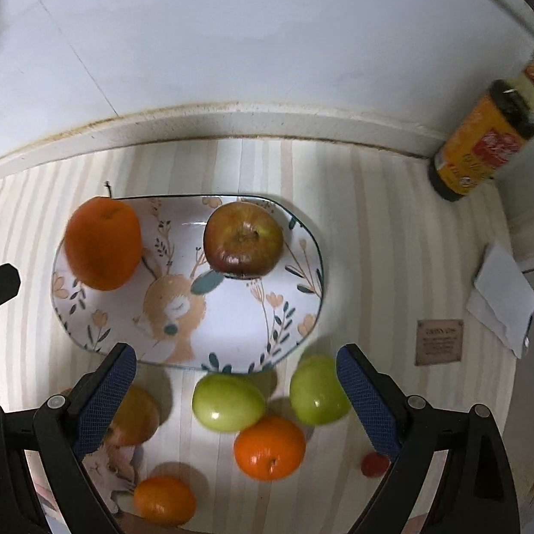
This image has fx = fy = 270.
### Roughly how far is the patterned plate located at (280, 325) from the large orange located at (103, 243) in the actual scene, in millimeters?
Approximately 165 millimeters.

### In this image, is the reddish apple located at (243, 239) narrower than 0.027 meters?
No.

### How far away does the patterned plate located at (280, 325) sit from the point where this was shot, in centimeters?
Approximately 22.8 centimeters.

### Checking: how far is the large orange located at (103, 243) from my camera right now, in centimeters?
Approximately 19.6 centimeters.

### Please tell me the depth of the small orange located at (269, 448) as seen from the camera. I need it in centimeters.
Approximately 17.7 centimeters.

